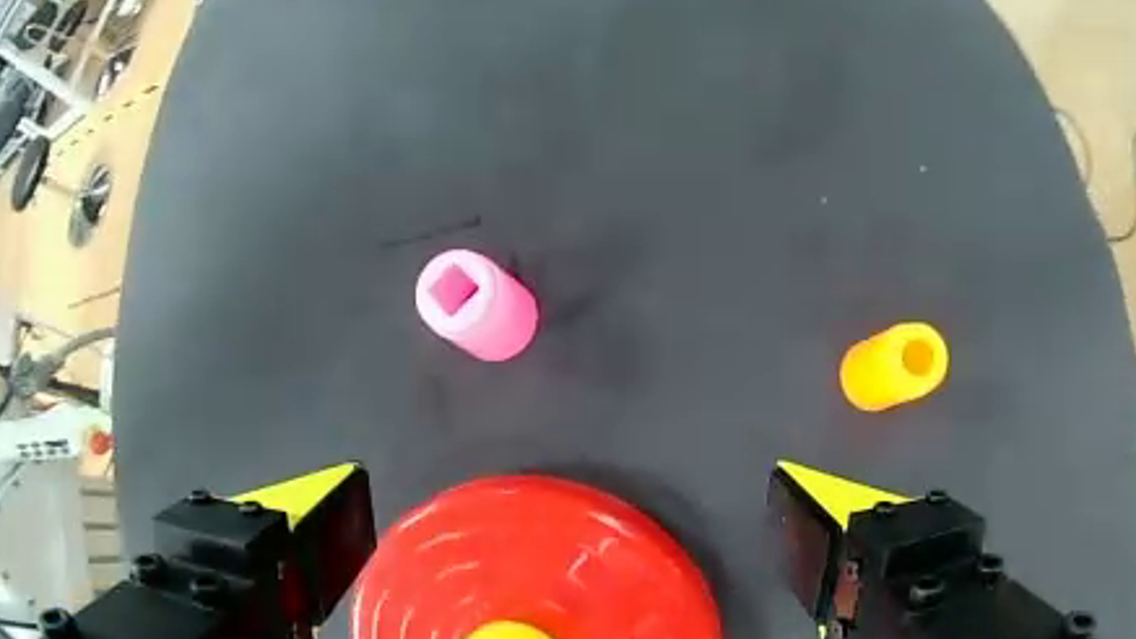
### If you rotated the image a full 360 degrees, which side of the pink cylinder @ [471, 300] would the orange cylinder @ [892, 364] be on, left or right?
Right.

### Would pulling the pink cylinder @ [471, 300] toward the orange cylinder @ [892, 364] mean dragging it to the right in the image?
Yes.

